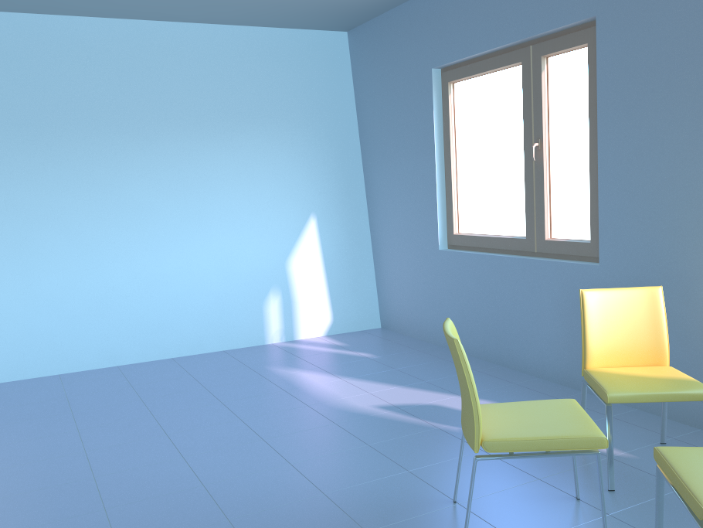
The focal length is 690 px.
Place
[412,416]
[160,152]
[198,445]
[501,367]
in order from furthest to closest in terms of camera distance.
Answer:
[160,152] > [501,367] > [412,416] > [198,445]

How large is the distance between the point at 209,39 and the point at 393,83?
4.78ft

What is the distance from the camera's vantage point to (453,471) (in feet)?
9.31

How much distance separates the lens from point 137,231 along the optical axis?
495 cm

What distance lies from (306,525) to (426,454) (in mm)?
772

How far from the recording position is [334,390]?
407cm

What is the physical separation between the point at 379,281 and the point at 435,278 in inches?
33.1

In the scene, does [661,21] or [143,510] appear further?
[661,21]

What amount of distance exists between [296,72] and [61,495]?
383 centimetres

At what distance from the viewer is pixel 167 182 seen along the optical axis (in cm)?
507

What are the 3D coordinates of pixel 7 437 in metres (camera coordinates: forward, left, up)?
(3.54, 1.79, -0.90)

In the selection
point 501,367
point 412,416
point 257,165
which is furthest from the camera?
point 257,165

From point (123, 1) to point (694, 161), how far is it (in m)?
3.63

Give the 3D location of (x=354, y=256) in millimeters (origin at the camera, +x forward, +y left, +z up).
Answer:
(5719, -23, 65)

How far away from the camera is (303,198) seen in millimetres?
5543

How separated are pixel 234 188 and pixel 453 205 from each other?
5.57 feet

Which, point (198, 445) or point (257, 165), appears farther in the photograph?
point (257, 165)

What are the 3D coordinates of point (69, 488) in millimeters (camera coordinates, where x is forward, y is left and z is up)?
(2857, 1182, -941)

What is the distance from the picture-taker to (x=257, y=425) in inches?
138

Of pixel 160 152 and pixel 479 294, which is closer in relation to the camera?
pixel 479 294

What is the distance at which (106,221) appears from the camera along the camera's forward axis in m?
4.86

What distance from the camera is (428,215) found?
498 cm

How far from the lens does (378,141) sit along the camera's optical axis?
5.53 meters
